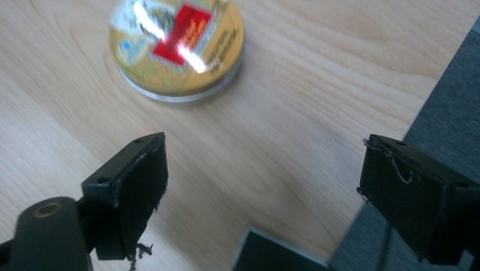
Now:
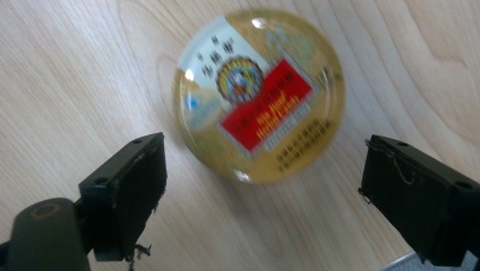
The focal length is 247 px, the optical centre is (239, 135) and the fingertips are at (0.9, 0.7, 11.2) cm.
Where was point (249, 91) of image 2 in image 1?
[167, 26]
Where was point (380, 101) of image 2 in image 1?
[284, 34]
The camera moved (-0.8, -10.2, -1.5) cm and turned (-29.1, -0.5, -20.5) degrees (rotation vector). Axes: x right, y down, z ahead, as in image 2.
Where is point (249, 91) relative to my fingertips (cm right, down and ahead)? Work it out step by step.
In image 1: (167, 26)
Lens distortion: small
With the camera's turn undone = (167, 26) rotated by (29.1, 0.5, 20.5) degrees = (227, -224)
Shift in y = -224 - 91 = -315 px
Pixels from centre = -224 - 135 = -359 px
Depth = (focal length · move down - pixels from centre · move ahead) / shift = (247 · (-10.2) - (-359) · (-1.5)) / (-315) = (-2519.4 - 538.5) / (-315) = -3057.9 / (-315) = 9.7 cm
Right of the camera = (x - centre x) · depth / focal length = (249 - 239) · 9.7 / 247 = 0.4 cm
Down from the camera = (y - centre y) · depth / focal length = (91 - 135) · 9.7 / 247 = -1.7 cm
Offset = (right, down, depth) - fingertips = (0.4, -1.7, 9.7) - (0.9, 0.7, 11.2) = (-0.5, -2.4, -1.5) cm
Is that point where the fingertips would close? no
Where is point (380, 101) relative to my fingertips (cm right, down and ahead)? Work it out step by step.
In image 1: (284, 34)
Lens distortion: small
With the camera's turn undone = (284, 34) rotated by (29.1, 0.5, 20.5) degrees = (382, -130)
Shift in y = -130 - 101 = -231 px
Pixels from centre = -130 - 135 = -265 px
Depth = (focal length · move down - pixels from centre · move ahead) / shift = (247 · (-10.2) - (-265) · (-1.5)) / (-231) = (-2519.4 - 397.5) / (-231) = -2916.9 / (-231) = 12.6 cm
Right of the camera = (x - centre x) · depth / focal length = (380 - 239) · 12.6 / 247 = 7.2 cm
Down from the camera = (y - centre y) · depth / focal length = (101 - 135) · 12.6 / 247 = -1.7 cm
Offset = (right, down, depth) - fingertips = (7.2, -1.7, 12.6) - (0.9, 0.7, 11.2) = (6.3, -2.4, 1.4) cm
Is that point where the fingertips would close? no
